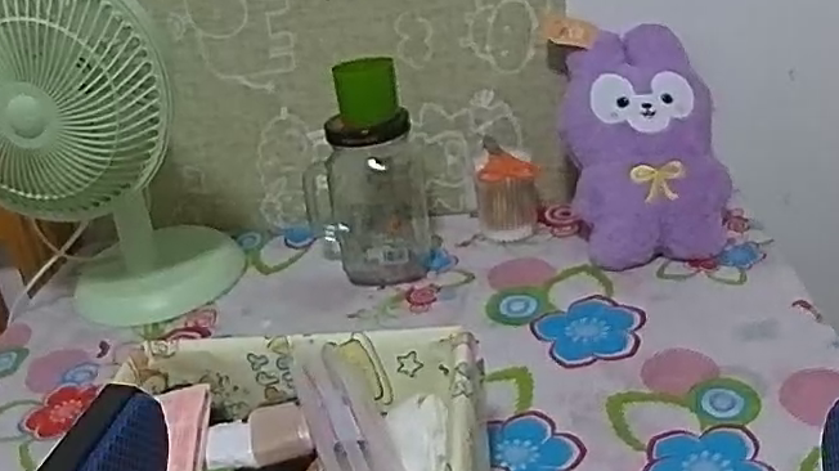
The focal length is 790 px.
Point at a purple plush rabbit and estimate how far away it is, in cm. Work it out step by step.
Position in the image: (638, 107)
Edge pixels: (574, 159), (711, 135)
Apparent size = √((711 - 574)² + (159 - 135)²) = 139 px
Actual size ≈ 12.2 cm
Distance from the camera = focal length · actual size / apparent size = 790 · 12.2 / 139 = 69.3 cm
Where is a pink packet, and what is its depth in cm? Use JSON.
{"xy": [188, 409], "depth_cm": 38.6}
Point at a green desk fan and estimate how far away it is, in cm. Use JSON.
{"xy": [45, 67], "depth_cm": 51.2}
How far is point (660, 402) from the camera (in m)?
0.488
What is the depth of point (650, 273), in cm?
64.8
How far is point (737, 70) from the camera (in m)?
0.761
